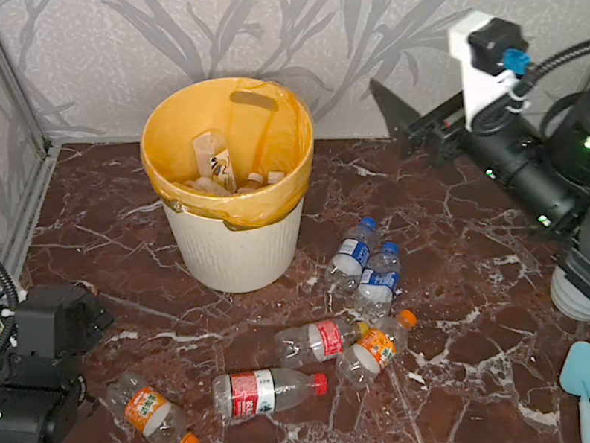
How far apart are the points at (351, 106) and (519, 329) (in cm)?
56.2
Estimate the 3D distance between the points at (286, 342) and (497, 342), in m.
0.362
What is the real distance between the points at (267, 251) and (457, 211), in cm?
44.4
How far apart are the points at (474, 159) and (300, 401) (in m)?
0.537
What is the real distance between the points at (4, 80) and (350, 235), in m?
0.749
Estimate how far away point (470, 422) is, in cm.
84.9
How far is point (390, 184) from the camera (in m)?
1.160
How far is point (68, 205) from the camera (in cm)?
111.6
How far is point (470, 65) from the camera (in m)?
0.425
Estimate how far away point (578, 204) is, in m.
0.422
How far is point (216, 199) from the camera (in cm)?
75.3
